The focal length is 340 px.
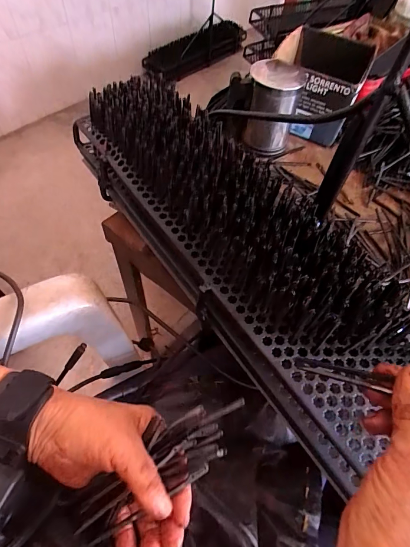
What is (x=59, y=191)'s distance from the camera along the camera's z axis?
4.094ft

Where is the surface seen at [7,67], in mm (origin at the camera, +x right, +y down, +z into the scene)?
(-683, -711, 1178)

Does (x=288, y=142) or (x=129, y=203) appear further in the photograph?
(x=288, y=142)

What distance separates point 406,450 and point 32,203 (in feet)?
4.526

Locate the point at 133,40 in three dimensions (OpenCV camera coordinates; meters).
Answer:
(-0.329, -1.071, 1.567)

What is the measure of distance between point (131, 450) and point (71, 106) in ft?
5.127

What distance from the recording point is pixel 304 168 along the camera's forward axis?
0.555 metres

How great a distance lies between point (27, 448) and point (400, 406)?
237mm

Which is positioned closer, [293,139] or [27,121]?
[293,139]

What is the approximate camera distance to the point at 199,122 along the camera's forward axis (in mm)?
386

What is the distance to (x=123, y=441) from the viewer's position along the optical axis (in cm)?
22.9

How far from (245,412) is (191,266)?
0.167m

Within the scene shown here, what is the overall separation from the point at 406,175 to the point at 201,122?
0.345 metres

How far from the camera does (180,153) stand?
354mm

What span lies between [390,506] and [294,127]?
1.796 ft

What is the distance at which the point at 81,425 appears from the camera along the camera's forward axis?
0.232 meters

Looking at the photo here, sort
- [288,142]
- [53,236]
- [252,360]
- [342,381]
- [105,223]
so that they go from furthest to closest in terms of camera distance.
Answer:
[53,236]
[288,142]
[105,223]
[252,360]
[342,381]

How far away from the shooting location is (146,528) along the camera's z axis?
0.251 metres

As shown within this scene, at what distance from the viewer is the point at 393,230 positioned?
1.557 ft

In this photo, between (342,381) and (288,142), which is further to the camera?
(288,142)

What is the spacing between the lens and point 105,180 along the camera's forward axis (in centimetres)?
43.2

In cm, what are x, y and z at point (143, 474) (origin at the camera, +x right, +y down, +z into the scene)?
(-4.1, 13.5, 22.9)

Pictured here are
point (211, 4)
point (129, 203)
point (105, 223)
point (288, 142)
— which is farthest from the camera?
point (211, 4)
